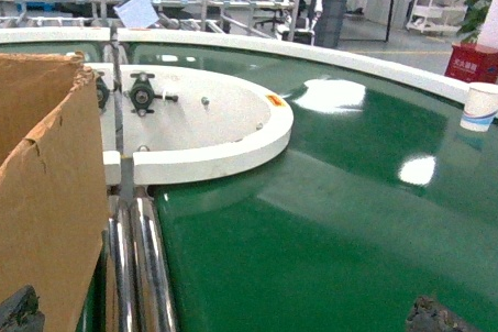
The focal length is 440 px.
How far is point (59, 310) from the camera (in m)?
0.307
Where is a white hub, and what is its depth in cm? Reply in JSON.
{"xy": [209, 128], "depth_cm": 106.0}
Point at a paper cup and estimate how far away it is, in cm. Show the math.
Pixel: (484, 107)
Opposite edges: (478, 131), (489, 84)
Span in pixels = √((489 − 478)² + (131 − 84)²) = 48 px
Physical span ≈ 9.9 cm
Distance = focal length × physical span / span in pixels = 440 × 9.9 / 48 = 90.8 cm
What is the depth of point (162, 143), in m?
1.135
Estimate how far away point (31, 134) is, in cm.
24.9
